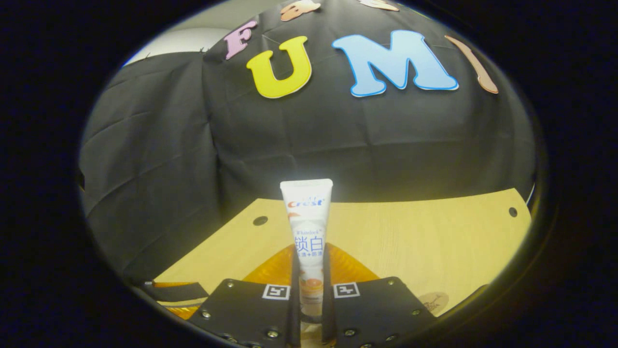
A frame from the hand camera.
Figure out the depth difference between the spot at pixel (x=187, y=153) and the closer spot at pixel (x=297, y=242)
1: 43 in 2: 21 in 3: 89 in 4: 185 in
2
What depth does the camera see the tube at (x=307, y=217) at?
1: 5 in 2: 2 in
1
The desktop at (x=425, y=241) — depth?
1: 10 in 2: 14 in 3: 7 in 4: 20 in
1
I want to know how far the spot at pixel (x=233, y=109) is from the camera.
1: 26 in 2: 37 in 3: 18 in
1
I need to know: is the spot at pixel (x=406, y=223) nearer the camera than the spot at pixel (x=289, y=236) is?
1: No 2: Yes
2
